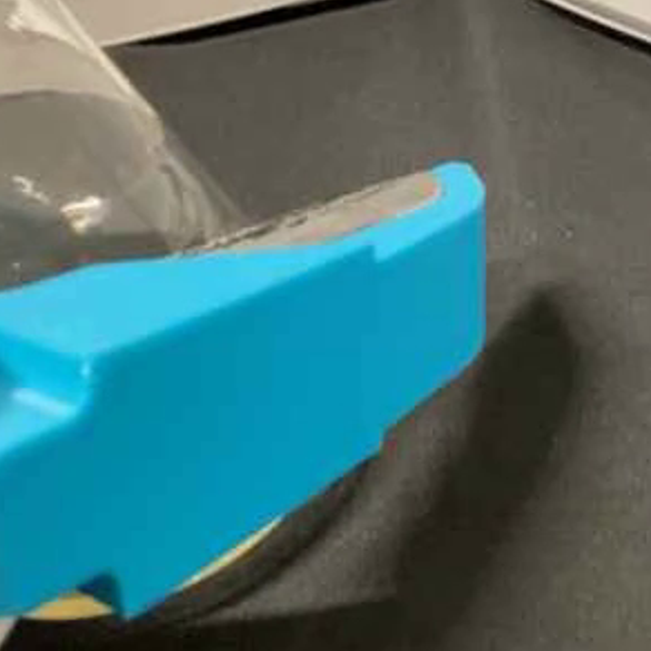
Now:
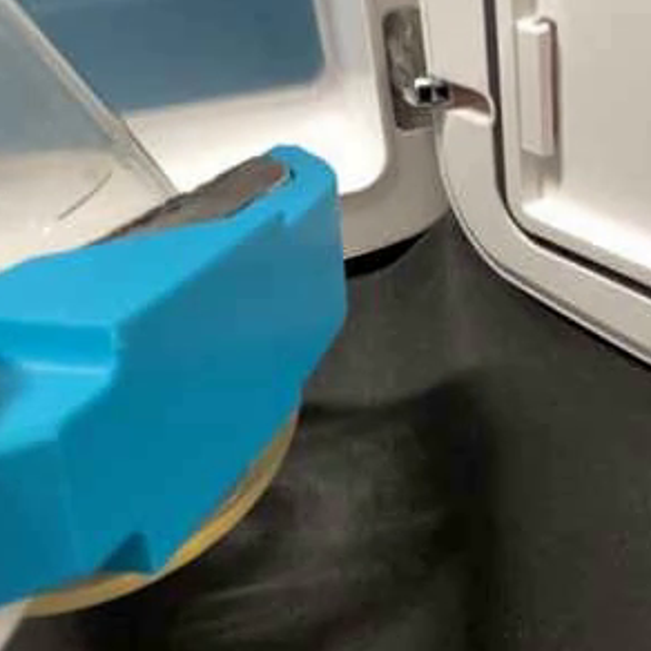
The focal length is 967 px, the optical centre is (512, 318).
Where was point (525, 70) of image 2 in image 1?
out of view
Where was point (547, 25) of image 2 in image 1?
out of view
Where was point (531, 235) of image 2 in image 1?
out of view
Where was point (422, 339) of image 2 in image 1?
[441, 38]
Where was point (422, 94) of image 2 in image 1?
out of view
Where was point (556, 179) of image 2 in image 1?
out of view
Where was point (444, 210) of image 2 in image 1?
out of view
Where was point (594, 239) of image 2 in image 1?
out of view
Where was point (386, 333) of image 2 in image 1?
[409, 35]
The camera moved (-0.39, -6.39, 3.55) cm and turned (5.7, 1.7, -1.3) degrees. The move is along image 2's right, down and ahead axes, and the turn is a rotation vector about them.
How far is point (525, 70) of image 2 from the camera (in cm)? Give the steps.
In image 1: out of view, so can't triangulate
Estimated depth ≈ 23.8 cm
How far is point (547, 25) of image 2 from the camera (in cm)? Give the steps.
In image 1: out of view, so can't triangulate
Estimated depth ≈ 23.1 cm
